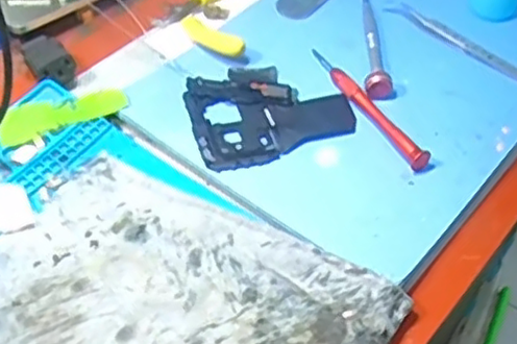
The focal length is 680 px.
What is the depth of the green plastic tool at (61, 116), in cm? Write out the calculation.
Opposite edges: (0, 136), (124, 92)
Physical size across the line of sight: about 7.7 cm
Size in the image = sqrt((124 - 0)^2 + (136 - 92)^2) = 132 px
Distance from the camera = focal length * physical size / size in the image = 680 * 7.7 / 132 = 39.7 cm
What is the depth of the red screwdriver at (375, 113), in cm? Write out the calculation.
Opposite edges: (311, 50), (427, 166)
Physical size across the line of sight: about 10.1 cm
Size in the image = sqrt((427 - 311)^2 + (166 - 50)^2) = 164 px
Distance from the camera = focal length * physical size / size in the image = 680 * 10.1 / 164 = 41.9 cm
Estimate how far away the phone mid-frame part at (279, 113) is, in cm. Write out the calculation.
Opposite edges: (193, 135), (348, 101)
Physical size across the line of sight: about 9.7 cm
Size in the image = sqrt((348 - 193)^2 + (135 - 101)^2) = 159 px
Distance from the camera = focal length * physical size / size in the image = 680 * 9.7 / 159 = 41.5 cm
